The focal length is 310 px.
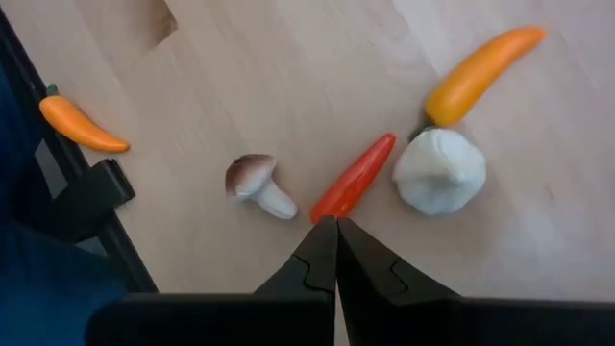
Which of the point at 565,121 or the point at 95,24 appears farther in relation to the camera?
the point at 95,24

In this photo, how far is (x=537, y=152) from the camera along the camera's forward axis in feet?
0.43

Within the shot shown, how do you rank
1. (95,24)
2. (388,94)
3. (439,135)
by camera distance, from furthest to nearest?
(95,24)
(388,94)
(439,135)

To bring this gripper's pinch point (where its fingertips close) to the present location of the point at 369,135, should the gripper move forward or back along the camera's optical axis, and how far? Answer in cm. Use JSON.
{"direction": "forward", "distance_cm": 3.7}

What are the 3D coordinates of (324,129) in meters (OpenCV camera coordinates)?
(0.007, -0.022, 0.150)

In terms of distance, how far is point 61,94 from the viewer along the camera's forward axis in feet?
0.59

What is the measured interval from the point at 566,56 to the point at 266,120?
131 millimetres

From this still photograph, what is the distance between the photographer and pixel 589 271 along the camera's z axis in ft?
0.43

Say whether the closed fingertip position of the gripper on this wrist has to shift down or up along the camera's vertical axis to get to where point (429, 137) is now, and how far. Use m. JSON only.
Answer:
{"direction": "up", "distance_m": 0.033}

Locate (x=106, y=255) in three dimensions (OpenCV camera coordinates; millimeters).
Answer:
(-123, 48, 187)

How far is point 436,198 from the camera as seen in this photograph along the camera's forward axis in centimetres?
12.2

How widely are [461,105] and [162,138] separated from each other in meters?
0.15

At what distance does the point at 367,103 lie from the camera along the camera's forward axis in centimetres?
14.4

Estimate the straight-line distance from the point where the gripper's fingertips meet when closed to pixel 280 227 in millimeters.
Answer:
57

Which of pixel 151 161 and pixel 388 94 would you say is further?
pixel 151 161

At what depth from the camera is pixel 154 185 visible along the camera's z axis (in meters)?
0.17

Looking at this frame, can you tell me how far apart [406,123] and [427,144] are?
0.02m

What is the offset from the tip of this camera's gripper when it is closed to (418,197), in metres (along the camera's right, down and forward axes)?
(0.033, -0.010, 0.016)

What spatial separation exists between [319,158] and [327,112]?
2.2 cm

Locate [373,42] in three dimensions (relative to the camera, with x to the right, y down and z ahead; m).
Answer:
(0.029, -0.060, 0.141)

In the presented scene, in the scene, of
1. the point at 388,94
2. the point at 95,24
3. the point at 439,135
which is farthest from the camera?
the point at 95,24

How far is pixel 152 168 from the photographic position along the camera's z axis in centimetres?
17.3

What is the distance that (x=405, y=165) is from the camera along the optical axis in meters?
0.13

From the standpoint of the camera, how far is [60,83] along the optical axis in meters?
0.18

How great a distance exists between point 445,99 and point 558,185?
0.06 m

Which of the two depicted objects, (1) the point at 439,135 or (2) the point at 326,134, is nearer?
(1) the point at 439,135

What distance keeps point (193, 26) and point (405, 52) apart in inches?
4.17
